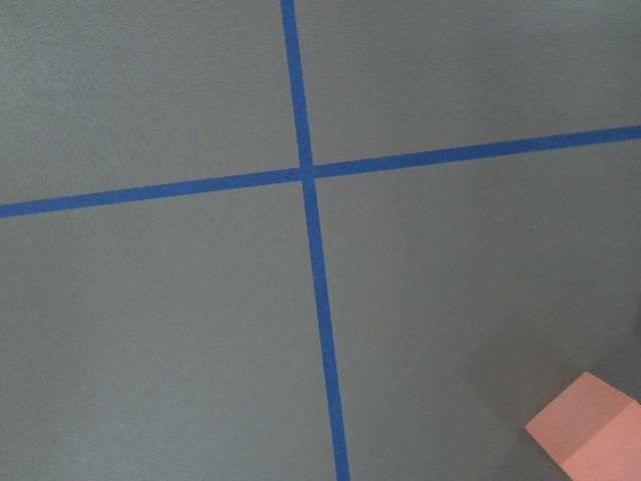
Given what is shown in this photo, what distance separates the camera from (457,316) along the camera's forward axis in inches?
13.91

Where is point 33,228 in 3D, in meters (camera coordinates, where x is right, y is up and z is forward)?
(-0.226, 0.011, 0.366)

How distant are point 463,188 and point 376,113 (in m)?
0.087

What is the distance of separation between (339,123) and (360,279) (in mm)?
119

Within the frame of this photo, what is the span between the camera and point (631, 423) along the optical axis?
292mm

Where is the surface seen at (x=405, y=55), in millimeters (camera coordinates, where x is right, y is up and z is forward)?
(63, 140, 349)

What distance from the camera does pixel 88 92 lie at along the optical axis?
360 mm

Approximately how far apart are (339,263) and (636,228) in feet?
0.732

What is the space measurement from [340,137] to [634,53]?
22.6 centimetres

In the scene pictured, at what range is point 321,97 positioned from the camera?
352 millimetres

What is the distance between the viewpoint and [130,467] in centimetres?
36.9

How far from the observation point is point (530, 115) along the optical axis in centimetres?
34.6

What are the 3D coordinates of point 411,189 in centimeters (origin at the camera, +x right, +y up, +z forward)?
(6.9, 4.0, 35.2)

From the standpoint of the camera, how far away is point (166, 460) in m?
0.367

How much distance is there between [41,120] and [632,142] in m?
0.451

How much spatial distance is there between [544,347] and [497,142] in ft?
0.519

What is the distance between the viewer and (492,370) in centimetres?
35.4

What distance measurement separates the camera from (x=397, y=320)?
35.5cm
